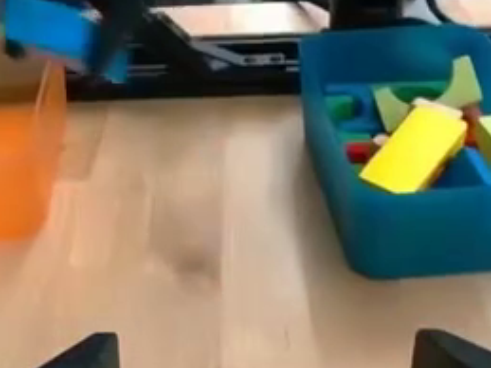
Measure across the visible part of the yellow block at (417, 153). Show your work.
True span ≈ 3.1 cm
Endpoints: (394, 134), (439, 172)
Apparent span = √((439 - 394)² + (172 - 134)²) = 59 px
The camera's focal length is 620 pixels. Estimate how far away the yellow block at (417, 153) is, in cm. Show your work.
Distance from the camera = focal length · true span / apparent span = 620 · 3.1 / 59 = 32.6 cm
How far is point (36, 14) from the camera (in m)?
0.203
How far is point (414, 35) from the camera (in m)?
0.424
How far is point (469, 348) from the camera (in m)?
0.094
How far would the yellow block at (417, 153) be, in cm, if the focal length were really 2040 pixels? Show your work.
Distance from the camera = focal length · true span / apparent span = 2040 · 3.1 / 59 = 107.2 cm
